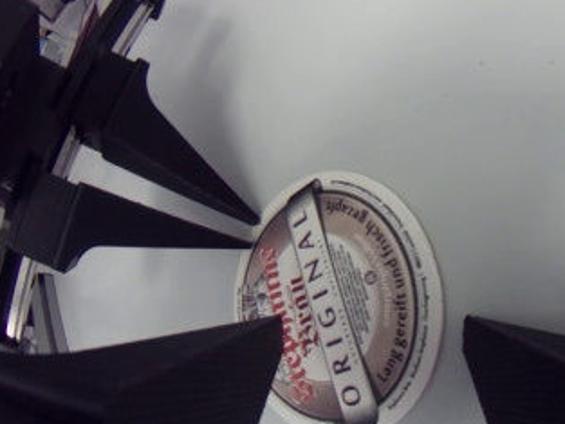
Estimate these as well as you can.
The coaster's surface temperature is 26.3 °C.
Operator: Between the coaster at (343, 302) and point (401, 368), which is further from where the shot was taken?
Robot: The coaster at (343, 302)
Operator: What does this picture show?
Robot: It shows a printed beer coaster on a light surface, with black gripper fingers around it.
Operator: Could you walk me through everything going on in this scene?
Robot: A printed beer coaster lies on a pale, smooth surface, with black pointed gripper fingers reaching in from the left and more black gripper parts at the bottom and right. The coaster has red, brown and white printing with a silvery band across it. Some metallic rails and clutter are partly visible along the left edge.
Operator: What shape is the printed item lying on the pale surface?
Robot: It is round.
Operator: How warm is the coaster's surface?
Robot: The coaster's surface is at 26.3 °C.
